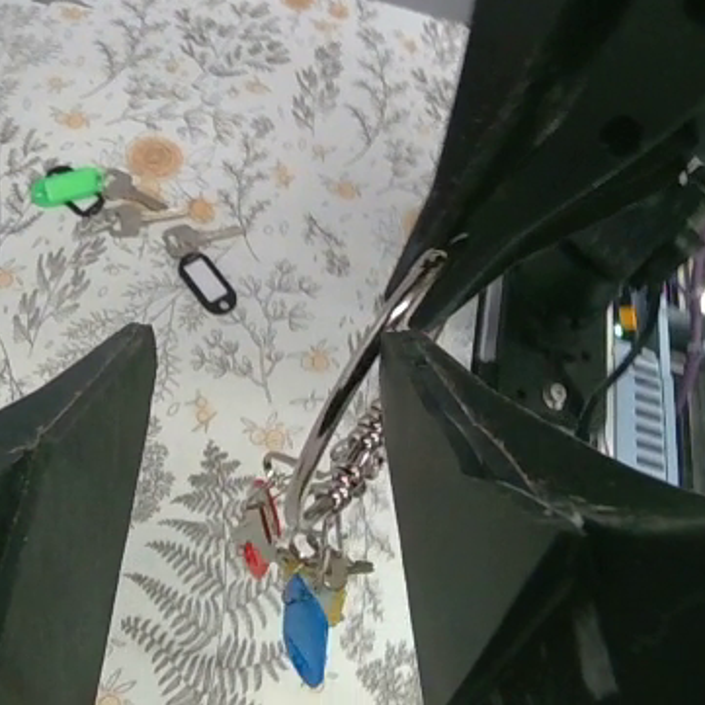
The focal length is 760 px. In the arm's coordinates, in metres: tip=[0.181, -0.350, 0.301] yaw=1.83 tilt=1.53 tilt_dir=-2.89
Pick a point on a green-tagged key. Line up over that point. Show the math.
Green-tagged key: pixel (53, 190)
Spot straight below the gripper: (185, 633)
Error right in the image ≈ -0.107 m
Error up in the image ≈ 0.263 m
Image right, in the arm's axes = (cos(yaw), sin(yaw)) = (cos(1.83), sin(1.83)) = (-0.256, 0.967)
Image up, in the arm's axes = (-sin(yaw), cos(yaw)) = (-0.967, -0.256)
Move = error right × image right + error up × image up = -0.107 × (-0.256, 0.967) + 0.263 × (-0.967, -0.256) = (-0.227, -0.171) m
New position = tip + move = (0.181, -0.350) + (-0.227, -0.171) = (-0.046, -0.521) m
Length of the move = √((-0.227)² + (-0.171)²) = 0.284 m
Lined up to begin with (within 0.02 m)? 0.284 ≥ 0.02, so no
